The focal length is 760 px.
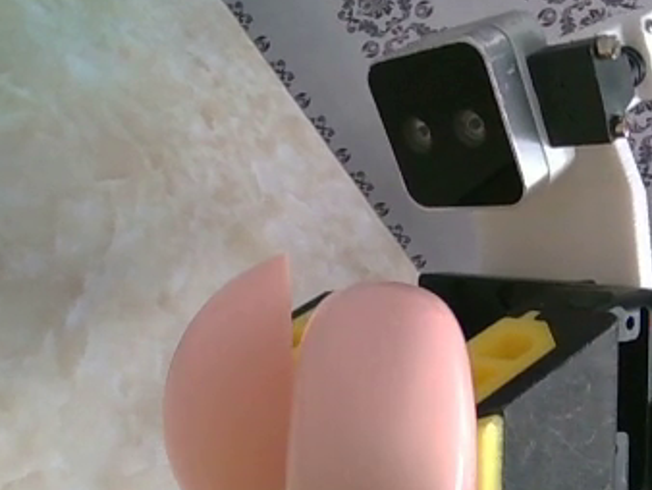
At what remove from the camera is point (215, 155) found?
473 mm

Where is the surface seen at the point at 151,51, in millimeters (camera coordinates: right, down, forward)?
(-106, -118, 474)

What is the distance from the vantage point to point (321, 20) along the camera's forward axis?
0.64m

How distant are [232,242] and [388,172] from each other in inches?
10.31

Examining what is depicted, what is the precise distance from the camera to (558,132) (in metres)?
0.17

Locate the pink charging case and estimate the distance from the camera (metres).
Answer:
[377, 419], 0.076 metres

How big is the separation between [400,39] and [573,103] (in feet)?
1.57

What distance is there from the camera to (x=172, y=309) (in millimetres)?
383

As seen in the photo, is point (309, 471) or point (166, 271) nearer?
point (309, 471)

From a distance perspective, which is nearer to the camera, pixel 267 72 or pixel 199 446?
pixel 199 446

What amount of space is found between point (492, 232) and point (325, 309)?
12.4cm

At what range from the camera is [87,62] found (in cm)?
42.4

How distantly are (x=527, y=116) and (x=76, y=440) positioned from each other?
22.6 centimetres

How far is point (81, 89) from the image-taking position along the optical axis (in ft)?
1.34

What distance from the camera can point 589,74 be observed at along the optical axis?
0.16 m

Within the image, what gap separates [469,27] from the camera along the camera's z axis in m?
0.17

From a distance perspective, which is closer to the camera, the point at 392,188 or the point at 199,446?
the point at 199,446

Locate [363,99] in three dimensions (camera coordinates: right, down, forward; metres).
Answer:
(0.033, -0.125, 0.657)
